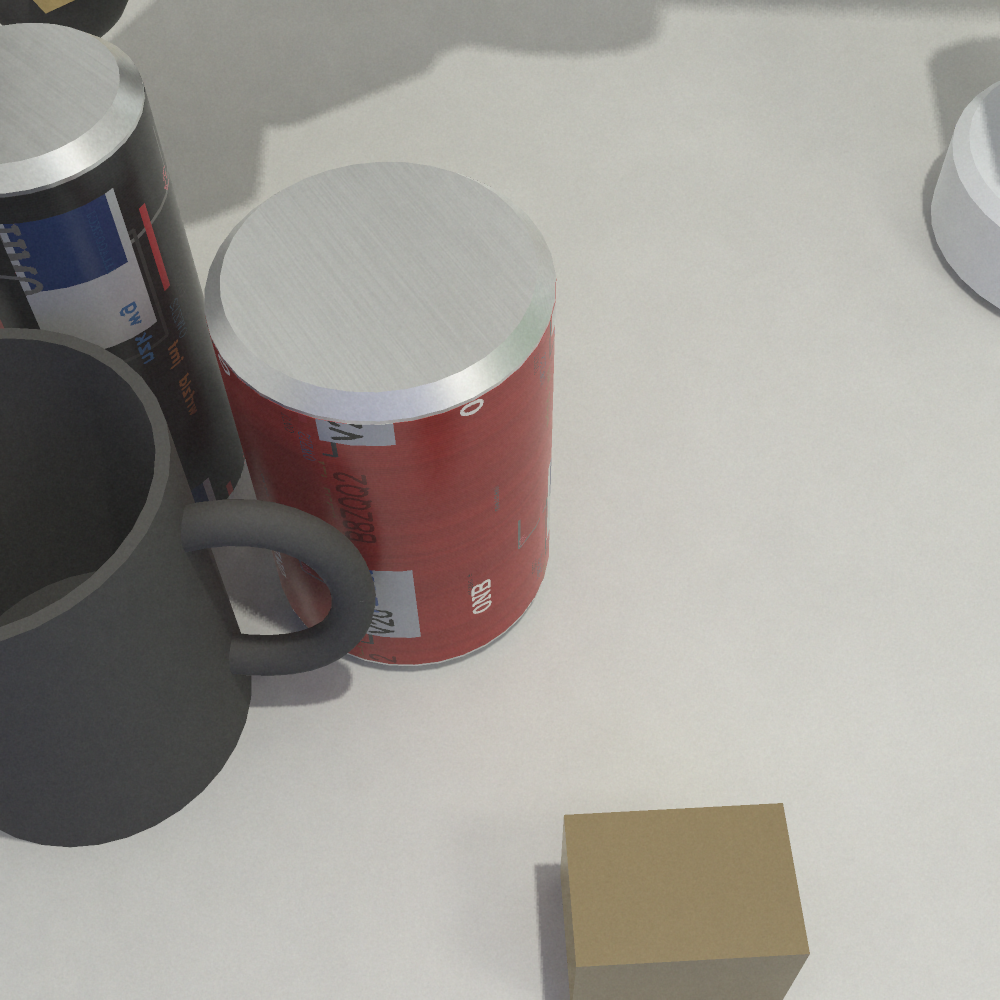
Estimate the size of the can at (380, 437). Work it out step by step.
Actual span ≈ 12.5 cm
Endpoints: (380, 162), (380, 663)
Span in the image = 663 − 162 = 501 px
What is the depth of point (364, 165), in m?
0.299
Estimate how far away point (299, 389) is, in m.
0.265
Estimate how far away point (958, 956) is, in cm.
30.8
